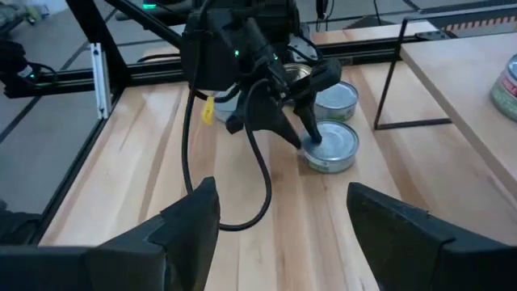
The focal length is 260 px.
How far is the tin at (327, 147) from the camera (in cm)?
37.6
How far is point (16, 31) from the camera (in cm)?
331.0
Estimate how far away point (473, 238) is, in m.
0.061
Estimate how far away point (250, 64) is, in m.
0.296
